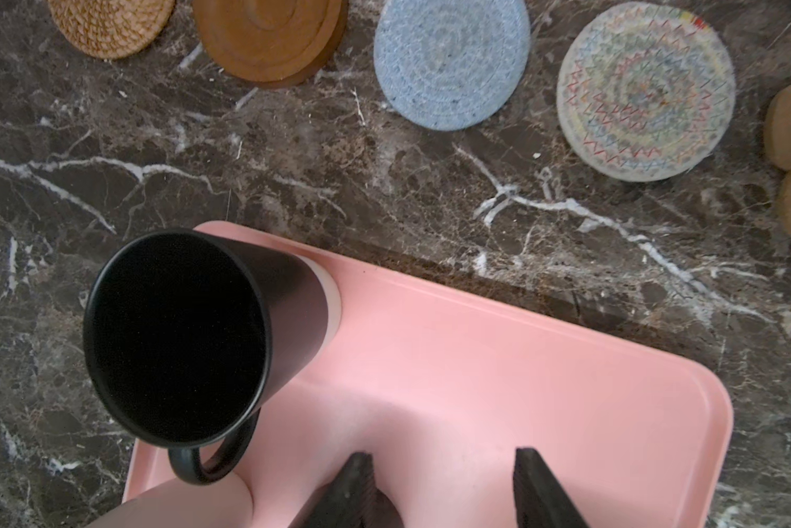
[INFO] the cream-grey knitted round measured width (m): 0.107
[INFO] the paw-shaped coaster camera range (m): 0.215
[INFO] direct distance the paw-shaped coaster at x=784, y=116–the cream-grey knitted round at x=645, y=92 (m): 0.083
